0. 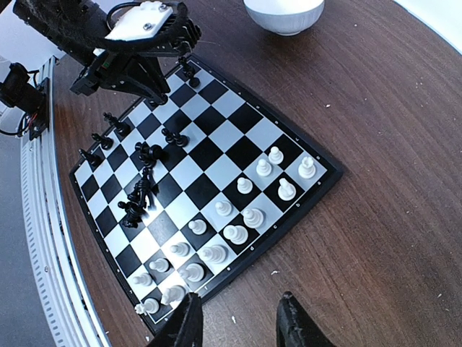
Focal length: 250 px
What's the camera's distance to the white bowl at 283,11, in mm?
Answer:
274
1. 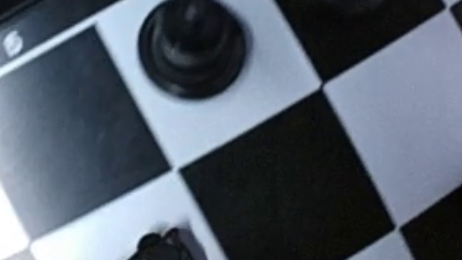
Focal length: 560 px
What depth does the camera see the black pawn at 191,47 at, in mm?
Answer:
98
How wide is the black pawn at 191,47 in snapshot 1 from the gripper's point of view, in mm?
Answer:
19
